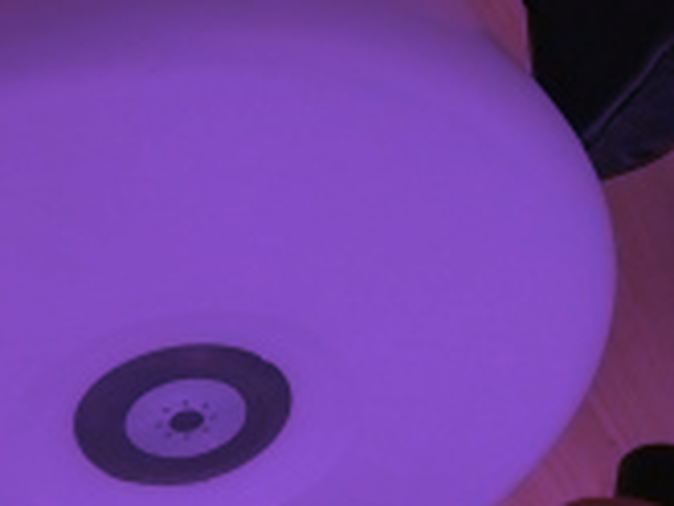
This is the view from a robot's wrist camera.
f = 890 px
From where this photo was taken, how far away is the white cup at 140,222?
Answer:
about 0.053 m
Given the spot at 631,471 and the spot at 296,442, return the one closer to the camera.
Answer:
the spot at 296,442
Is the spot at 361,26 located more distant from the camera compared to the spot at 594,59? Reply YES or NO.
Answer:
NO
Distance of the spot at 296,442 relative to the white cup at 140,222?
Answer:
about 0.025 m
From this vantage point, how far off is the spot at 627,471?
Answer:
about 0.205 m
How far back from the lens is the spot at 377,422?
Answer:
about 0.071 m
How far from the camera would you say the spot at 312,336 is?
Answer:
about 0.063 m
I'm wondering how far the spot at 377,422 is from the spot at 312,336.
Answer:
about 0.012 m
